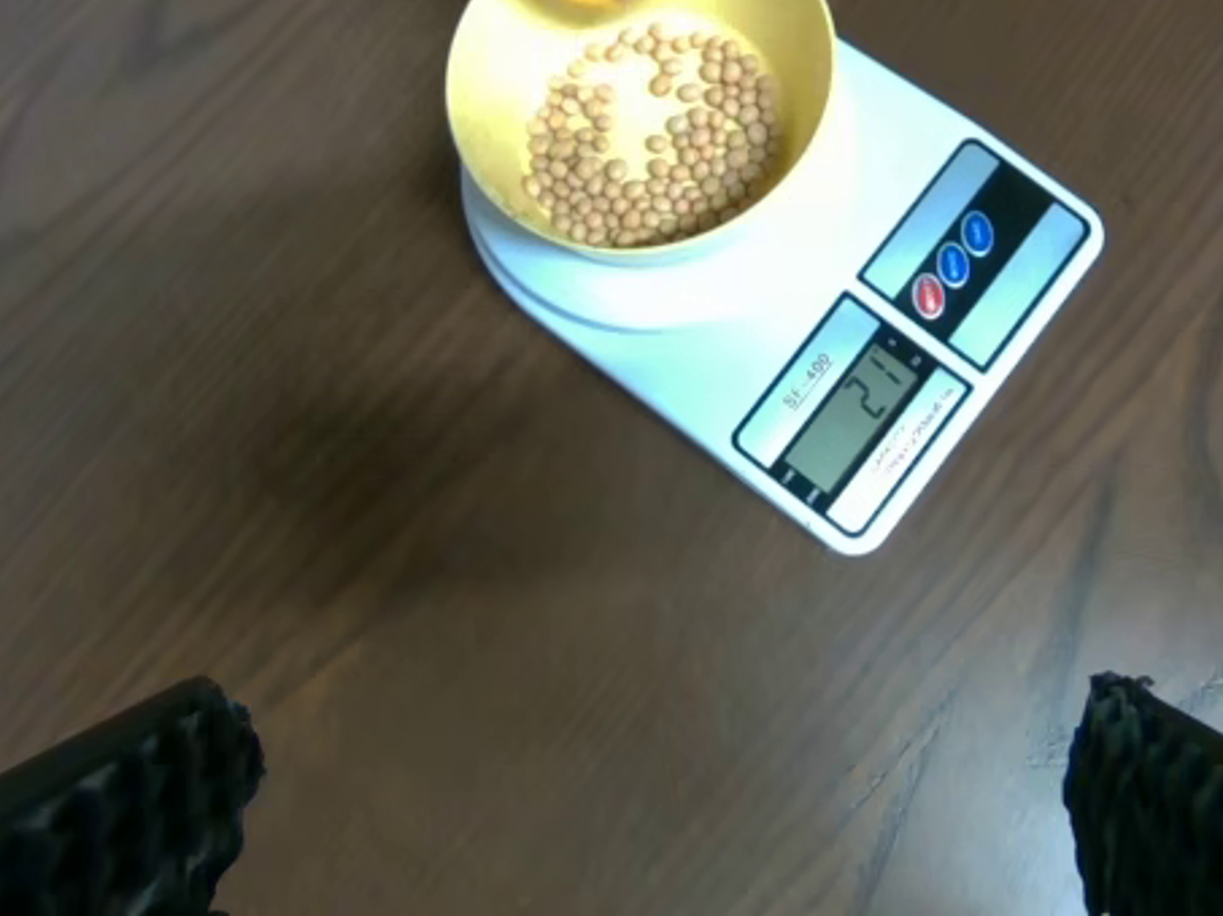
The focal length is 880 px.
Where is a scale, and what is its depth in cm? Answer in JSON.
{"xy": [827, 344], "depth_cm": 30.3}
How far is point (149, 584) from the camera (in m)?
0.334
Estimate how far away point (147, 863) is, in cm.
7.9
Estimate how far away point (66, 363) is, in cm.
35.8
